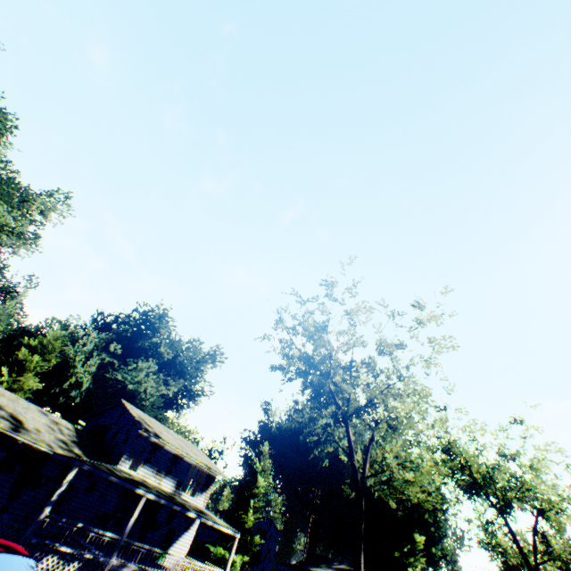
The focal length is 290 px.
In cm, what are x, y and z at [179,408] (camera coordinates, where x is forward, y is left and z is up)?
(4622, 1712, -1986)

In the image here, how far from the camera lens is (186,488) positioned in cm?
2930

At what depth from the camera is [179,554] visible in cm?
2422

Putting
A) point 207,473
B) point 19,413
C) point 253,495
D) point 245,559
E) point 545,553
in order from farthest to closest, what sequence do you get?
point 253,495 > point 245,559 > point 545,553 > point 207,473 > point 19,413

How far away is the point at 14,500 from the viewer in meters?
17.2

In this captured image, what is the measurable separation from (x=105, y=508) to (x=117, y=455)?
11.0ft

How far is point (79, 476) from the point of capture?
1988cm

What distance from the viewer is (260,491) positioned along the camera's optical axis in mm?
48281

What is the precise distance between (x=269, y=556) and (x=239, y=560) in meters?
31.2

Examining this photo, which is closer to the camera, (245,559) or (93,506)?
(93,506)

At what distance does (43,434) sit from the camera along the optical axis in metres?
19.0

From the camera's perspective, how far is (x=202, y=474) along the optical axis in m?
27.8

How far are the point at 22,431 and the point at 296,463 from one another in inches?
2398

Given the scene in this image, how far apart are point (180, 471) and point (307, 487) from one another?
44393 mm

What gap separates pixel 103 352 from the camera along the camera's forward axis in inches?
1569

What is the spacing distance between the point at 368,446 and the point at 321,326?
10283 mm

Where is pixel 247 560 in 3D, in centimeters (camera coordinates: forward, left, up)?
(4244, 564, -4091)

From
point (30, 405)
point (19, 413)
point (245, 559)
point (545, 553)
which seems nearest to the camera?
point (19, 413)

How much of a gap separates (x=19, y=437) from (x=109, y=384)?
84.4 feet

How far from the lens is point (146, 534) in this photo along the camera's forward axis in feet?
73.8

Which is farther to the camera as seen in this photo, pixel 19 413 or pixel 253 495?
pixel 253 495

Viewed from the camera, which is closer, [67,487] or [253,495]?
[67,487]

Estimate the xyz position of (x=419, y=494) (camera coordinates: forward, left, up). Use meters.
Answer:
(57.25, -26.93, -41.95)
